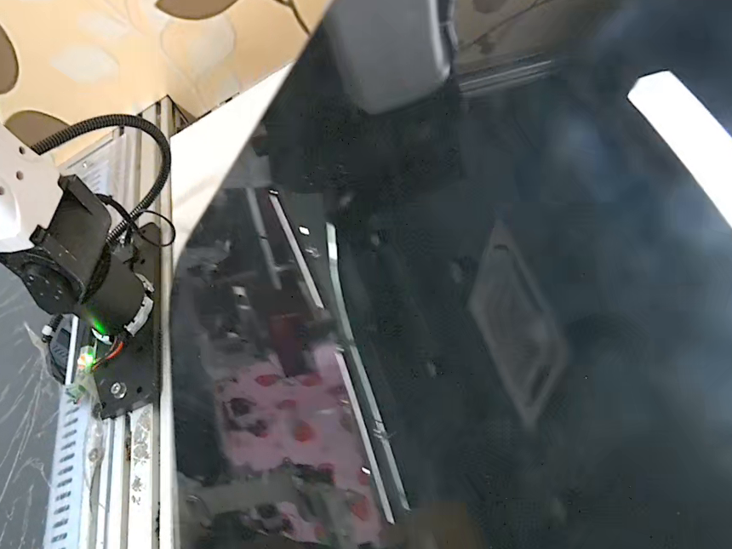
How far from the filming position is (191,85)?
70.9cm

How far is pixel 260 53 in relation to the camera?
2.323ft

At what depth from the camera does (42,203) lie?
14.74 inches

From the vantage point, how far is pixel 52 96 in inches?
26.20

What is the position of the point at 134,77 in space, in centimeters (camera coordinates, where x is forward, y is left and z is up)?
(68.1, 28.8, 22.9)

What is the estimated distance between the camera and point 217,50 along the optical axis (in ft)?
2.265

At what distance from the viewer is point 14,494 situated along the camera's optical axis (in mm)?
448

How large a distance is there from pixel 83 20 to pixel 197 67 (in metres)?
0.140

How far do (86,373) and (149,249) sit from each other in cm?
13.3

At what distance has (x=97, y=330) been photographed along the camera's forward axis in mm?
472

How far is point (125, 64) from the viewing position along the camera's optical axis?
2.190ft

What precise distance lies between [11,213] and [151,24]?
377mm

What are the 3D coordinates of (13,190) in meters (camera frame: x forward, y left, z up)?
(0.350, 0.238, 0.055)

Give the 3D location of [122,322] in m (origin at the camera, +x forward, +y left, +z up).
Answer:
(0.475, 0.216, -0.039)

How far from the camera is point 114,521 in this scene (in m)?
0.401
